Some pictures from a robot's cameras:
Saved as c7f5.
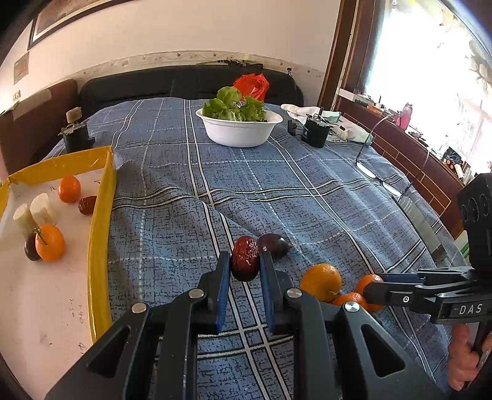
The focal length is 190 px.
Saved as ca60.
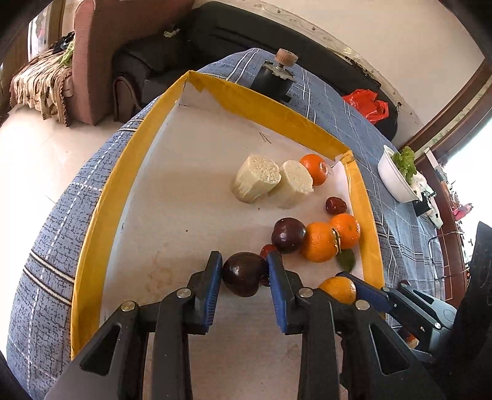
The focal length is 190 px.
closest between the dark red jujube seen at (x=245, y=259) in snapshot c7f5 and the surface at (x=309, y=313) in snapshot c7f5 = surface at (x=309, y=313) in snapshot c7f5
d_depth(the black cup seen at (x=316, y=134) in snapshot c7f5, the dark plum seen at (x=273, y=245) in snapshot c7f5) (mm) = 206
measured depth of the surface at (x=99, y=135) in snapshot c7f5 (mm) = 296
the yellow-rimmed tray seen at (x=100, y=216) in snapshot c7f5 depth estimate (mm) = 133
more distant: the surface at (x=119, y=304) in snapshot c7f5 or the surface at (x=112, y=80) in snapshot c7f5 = surface at (x=112, y=80) in snapshot c7f5
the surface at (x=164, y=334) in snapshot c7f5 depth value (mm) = 53
